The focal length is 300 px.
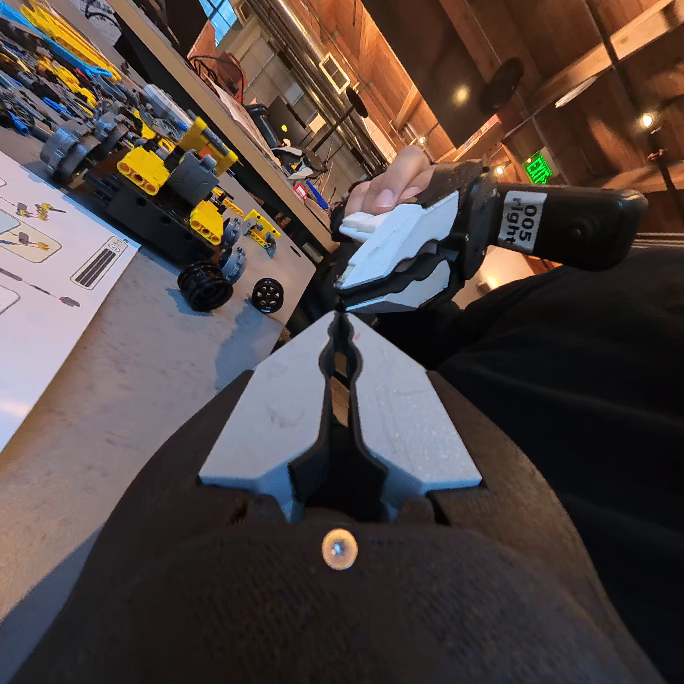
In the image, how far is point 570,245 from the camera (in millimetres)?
189

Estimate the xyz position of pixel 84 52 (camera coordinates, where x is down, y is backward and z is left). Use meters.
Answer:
(-0.346, -0.355, 0.308)

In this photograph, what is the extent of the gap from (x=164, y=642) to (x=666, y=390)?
0.894ft

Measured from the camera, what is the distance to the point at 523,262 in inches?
189.68

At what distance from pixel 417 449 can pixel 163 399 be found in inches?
4.81

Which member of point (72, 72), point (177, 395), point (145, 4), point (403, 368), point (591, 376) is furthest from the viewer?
point (145, 4)

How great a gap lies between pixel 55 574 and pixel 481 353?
1.054 ft

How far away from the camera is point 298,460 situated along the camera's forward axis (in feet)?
0.224

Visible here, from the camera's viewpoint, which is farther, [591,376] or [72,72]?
[72,72]

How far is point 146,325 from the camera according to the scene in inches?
6.35

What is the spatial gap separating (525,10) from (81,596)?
475.9 cm

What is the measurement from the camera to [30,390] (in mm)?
88

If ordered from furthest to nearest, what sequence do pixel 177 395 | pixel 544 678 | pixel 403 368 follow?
1. pixel 177 395
2. pixel 403 368
3. pixel 544 678

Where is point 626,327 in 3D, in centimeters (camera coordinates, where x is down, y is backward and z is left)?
(-1.1, -22.6, -21.7)

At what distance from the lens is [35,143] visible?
0.631 feet

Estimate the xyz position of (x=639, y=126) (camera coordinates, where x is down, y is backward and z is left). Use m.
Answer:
(-2.036, -2.810, -2.814)

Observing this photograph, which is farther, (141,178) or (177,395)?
(141,178)

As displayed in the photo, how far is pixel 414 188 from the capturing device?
0.188 metres

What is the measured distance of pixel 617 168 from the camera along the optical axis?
330.1 centimetres

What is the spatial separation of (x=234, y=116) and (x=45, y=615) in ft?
2.776

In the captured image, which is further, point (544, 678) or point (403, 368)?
point (403, 368)

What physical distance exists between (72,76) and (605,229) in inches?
19.31

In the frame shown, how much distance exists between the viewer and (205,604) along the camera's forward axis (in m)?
0.044
